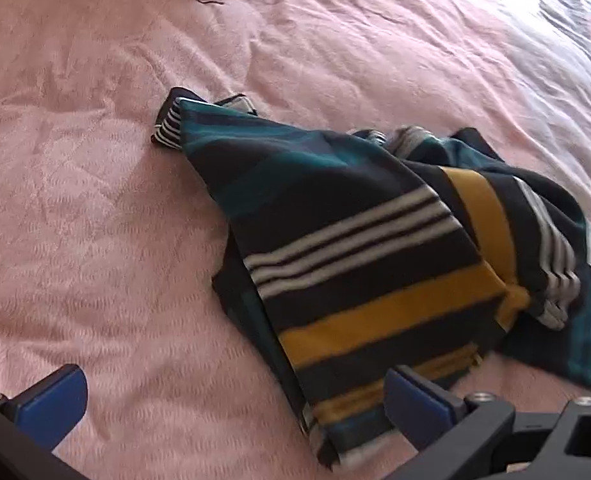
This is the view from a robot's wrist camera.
What's the depth of the spot at (564,122) in this frame? [centimeters] A rough figure will do.
=> 62 cm
Can you tell me whether the spot at (64,43) or the spot at (378,212) is closer to the camera?
=> the spot at (378,212)
How far does the spot at (575,66) lie from the point of view of this shot? [centimeters] A rough figure will do.
=> 71 cm
Would you say the spot at (118,217) or the spot at (218,445) is farther from the camera?
=> the spot at (118,217)
